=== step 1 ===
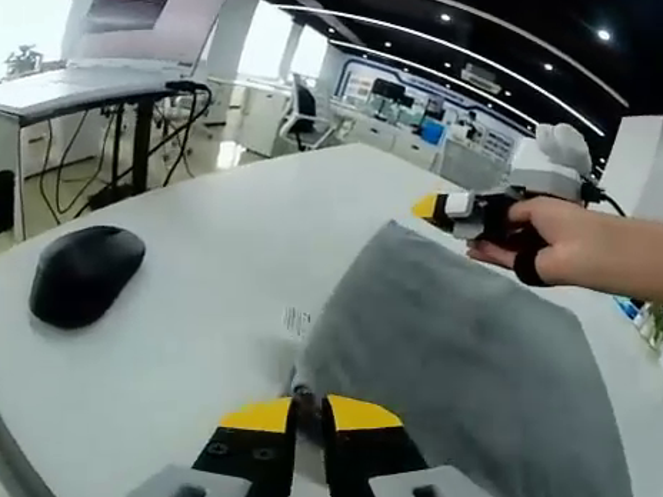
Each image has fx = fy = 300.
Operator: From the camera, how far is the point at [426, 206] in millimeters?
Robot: approximately 311 mm
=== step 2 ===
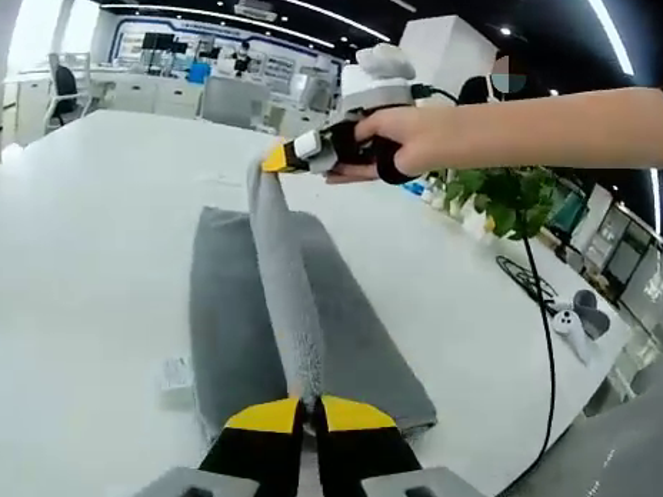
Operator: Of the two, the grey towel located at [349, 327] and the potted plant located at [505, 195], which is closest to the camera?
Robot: the grey towel
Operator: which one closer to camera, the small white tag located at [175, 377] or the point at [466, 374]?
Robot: the small white tag located at [175, 377]
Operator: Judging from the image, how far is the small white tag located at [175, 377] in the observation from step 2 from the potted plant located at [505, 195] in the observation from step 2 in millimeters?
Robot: approximately 835 mm
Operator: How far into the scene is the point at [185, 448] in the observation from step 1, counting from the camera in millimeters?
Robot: approximately 106 mm
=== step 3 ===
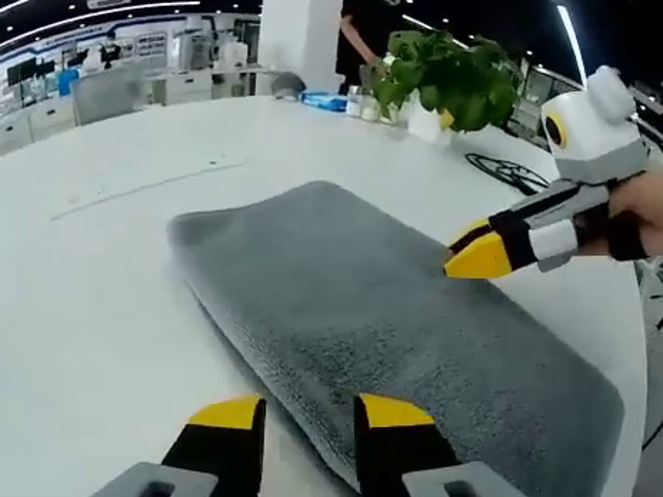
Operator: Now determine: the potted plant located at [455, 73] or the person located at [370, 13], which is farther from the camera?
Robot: the person
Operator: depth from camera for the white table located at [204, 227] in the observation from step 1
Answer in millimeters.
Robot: approximately 269 mm
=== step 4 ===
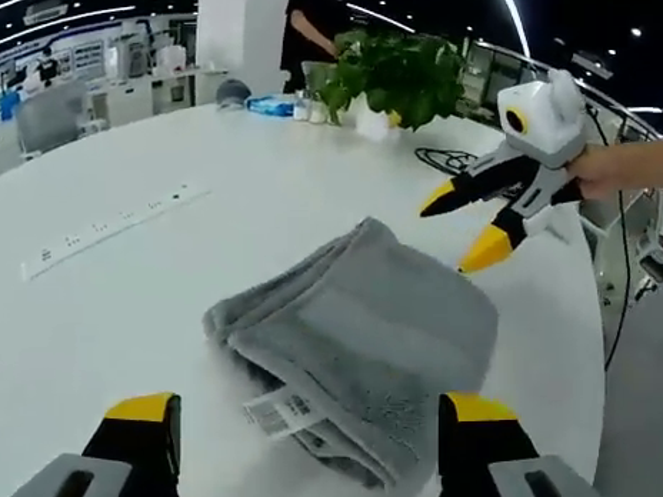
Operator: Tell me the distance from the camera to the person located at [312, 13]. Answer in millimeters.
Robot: approximately 1253 mm
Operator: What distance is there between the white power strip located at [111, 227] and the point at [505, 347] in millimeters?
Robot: approximately 462 mm
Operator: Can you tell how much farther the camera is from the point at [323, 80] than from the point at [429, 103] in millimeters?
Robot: approximately 88 mm
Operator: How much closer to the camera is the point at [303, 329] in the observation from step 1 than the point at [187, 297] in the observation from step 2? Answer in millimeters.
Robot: 55 mm
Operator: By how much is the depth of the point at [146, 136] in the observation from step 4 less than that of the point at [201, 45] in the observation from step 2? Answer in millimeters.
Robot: 3827 mm
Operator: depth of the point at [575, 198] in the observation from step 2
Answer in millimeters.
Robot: approximately 1492 mm
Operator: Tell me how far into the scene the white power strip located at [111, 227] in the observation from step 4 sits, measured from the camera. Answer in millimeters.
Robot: approximately 306 mm
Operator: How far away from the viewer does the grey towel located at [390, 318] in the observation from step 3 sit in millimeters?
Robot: approximately 180 mm
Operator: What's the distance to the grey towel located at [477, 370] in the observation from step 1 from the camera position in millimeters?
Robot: approximately 216 mm
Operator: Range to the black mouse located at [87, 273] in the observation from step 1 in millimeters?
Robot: approximately 144 mm
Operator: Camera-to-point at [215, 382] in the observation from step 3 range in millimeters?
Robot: approximately 145 mm
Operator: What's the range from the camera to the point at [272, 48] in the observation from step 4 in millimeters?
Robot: approximately 2724 mm
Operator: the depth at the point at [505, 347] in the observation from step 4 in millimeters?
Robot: approximately 246 mm
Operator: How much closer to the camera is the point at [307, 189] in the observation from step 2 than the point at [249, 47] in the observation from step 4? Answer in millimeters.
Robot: 1896 mm
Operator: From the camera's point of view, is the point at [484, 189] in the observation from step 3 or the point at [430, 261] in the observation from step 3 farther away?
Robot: the point at [484, 189] in the observation from step 3
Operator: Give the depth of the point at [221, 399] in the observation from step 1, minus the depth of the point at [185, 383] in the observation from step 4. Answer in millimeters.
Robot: -42 mm
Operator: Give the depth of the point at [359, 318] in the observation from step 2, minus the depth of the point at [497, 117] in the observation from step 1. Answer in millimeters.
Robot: -5227 mm
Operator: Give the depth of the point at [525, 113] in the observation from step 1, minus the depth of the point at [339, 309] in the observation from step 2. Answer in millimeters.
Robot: 4860 mm
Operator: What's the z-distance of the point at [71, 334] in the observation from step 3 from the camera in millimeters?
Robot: approximately 142 mm
